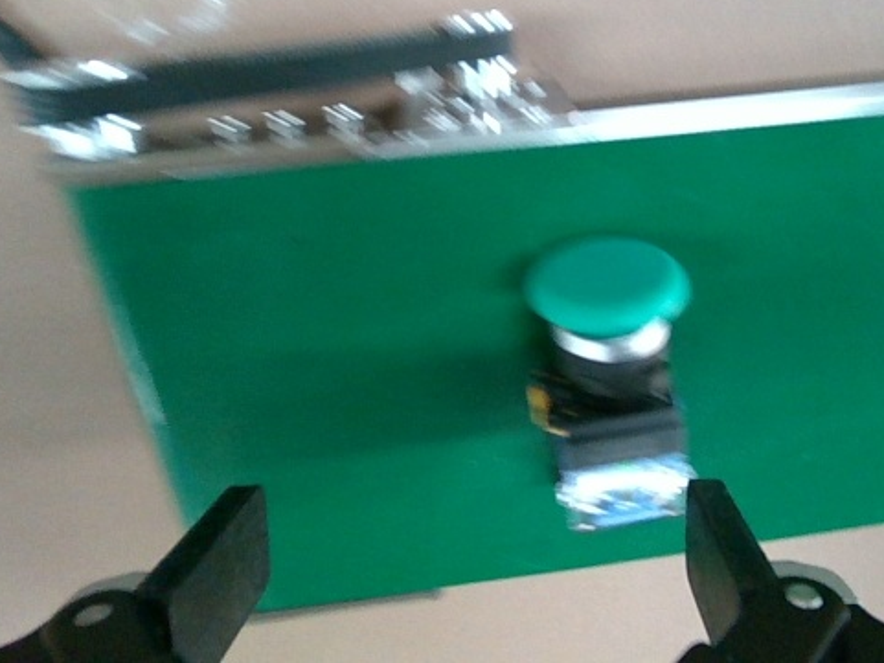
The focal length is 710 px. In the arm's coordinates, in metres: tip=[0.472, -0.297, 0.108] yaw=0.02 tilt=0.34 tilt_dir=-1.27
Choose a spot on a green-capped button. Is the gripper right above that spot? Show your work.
Green-capped button: pixel (607, 305)
Where the gripper would land: (473, 382)
Offset right in the picture ≈ 0.036 m
Offset up in the picture ≈ 0.029 m
Picture right, in the arm's axes = (cos(yaw), sin(yaw)) = (cos(0.02), sin(0.02)) = (1.000, 0.020)
Picture up, in the arm's axes = (-sin(yaw), cos(yaw)) = (-0.020, 1.000)
Move = offset right · picture right + offset up · picture up = 0.036 · (1.000, 0.020) + 0.029 · (-0.020, 1.000) = (0.035, 0.030) m
New position = tip + move = (0.472, -0.297) + (0.035, 0.030) = (0.507, -0.267) m
Length of the move = √(0.035² + 0.030²) = 0.046 m
Lined up (within 0.02 m)? 0.046 ≥ 0.02, so no
